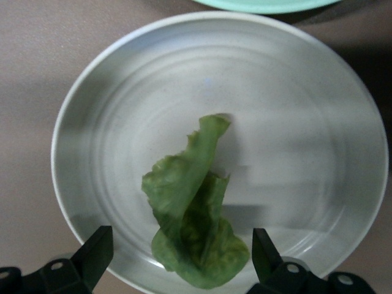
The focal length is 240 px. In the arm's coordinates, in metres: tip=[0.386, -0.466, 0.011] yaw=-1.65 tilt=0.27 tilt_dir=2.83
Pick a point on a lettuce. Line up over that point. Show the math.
Lettuce: pixel (193, 230)
Spot straight below the gripper: (183, 239)
Offset right in the picture ≈ 0.009 m
Offset up in the picture ≈ 0.022 m
Picture right, in the arm's axes = (cos(yaw), sin(yaw)) = (cos(-1.65), sin(-1.65)) = (-0.079, -0.997)
Picture up, in the arm's axes = (-sin(yaw), cos(yaw)) = (0.997, -0.079)
Move = offset right · picture right + offset up · picture up = 0.009 · (-0.079, -0.997) + 0.022 · (0.997, -0.079) = (0.021, -0.011) m
Goal = tip + move = (0.386, -0.466) + (0.021, -0.011) = (0.407, -0.477) m
Length of the move = √(0.021² + (-0.011)²) = 0.024 m
Lined up before the move (within 0.02 m)? 0.024 ≥ 0.02, so no
